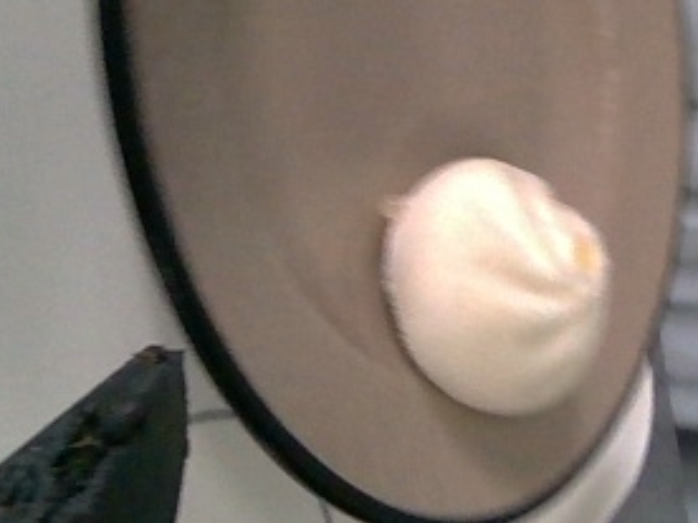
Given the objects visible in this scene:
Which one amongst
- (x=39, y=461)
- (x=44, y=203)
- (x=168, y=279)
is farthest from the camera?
(x=44, y=203)

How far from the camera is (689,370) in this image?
0.445 m

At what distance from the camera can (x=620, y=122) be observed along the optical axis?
30.6 cm

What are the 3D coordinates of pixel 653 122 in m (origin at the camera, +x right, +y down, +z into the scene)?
(0.098, -0.045, 0.313)

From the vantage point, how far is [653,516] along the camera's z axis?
0.429 metres

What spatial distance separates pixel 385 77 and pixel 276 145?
4.9cm

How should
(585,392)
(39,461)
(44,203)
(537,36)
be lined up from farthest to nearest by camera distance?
(537,36), (585,392), (44,203), (39,461)

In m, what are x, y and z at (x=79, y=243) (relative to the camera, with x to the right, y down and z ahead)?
(-0.053, -0.004, 0.206)

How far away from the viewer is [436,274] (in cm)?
22.0

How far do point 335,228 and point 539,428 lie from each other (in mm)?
75

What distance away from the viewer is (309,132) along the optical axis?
226mm

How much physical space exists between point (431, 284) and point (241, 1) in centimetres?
7.2

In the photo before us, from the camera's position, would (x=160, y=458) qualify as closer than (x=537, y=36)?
Yes

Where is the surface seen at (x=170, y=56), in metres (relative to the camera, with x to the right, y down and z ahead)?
(-0.030, -0.036, 0.175)

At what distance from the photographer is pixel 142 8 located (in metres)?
0.166

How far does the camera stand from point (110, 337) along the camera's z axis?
0.694 feet

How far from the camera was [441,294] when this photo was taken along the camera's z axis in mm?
220

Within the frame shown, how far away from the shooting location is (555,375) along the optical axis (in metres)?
0.232

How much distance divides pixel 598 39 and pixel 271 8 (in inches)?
5.00

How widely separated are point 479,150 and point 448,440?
8.2cm

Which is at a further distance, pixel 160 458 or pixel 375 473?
pixel 375 473

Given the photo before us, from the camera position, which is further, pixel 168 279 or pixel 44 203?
pixel 44 203
